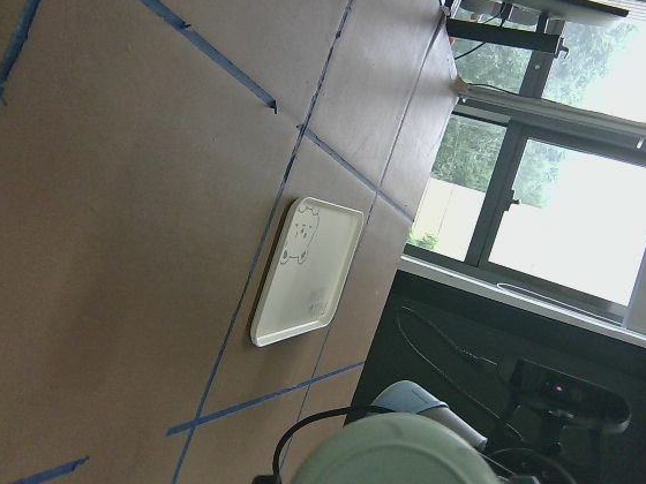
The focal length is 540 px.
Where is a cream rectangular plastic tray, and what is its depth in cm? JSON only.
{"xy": [314, 254], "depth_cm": 86.1}
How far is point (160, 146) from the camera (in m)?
0.47
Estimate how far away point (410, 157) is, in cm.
123.0
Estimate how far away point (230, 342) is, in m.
0.69
